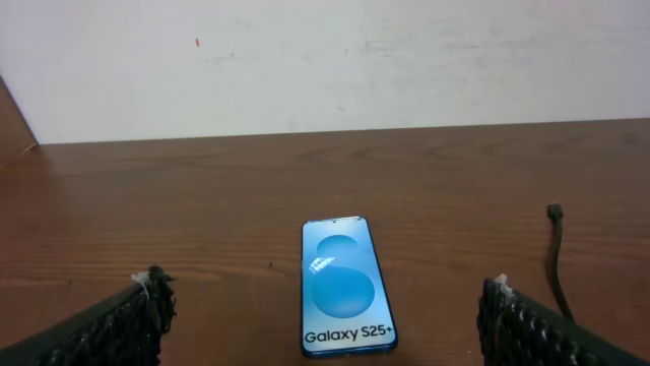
<question>Compute the x-y correction (tool frame, no approach) needed to point the gripper at the phone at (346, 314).
(1) 2 centimeters to the right; 14 centimeters down (2) 2 centimeters to the right; 14 centimeters up</question>
<answer>1</answer>
<question>Tell me how far into the scene the phone sits, measured from the camera.
(1) 16 centimeters (2) 27 centimeters</question>
<answer>2</answer>
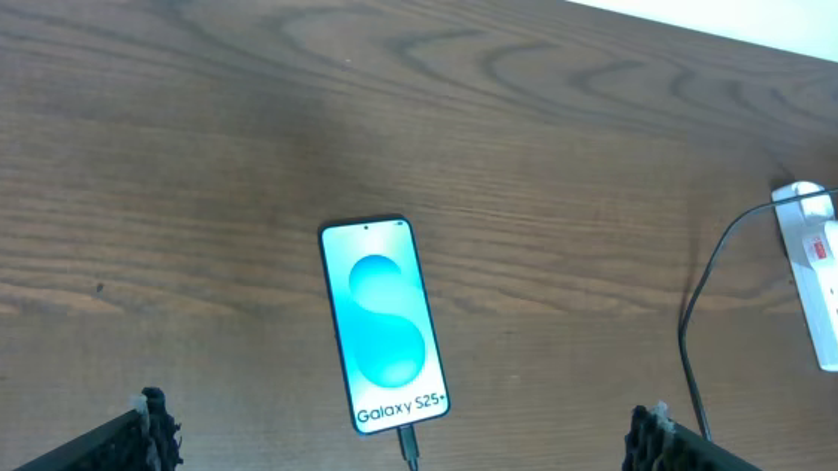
<question>Tell me how far into the scene the phone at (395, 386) sits, measured from the camera.
(1) 152 centimeters (2) 17 centimeters (3) 74 centimeters (4) 36 centimeters</question>
<answer>4</answer>
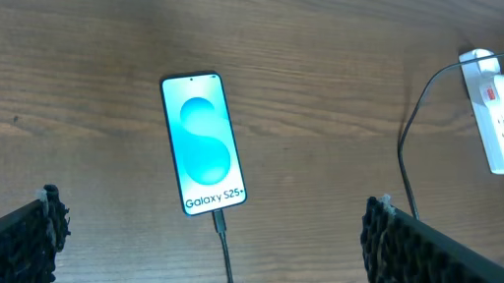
<question>Tell me how far into the scene the phone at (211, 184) sits, measured from the camera.
(1) 78 centimeters (2) 36 centimeters</question>
<answer>2</answer>
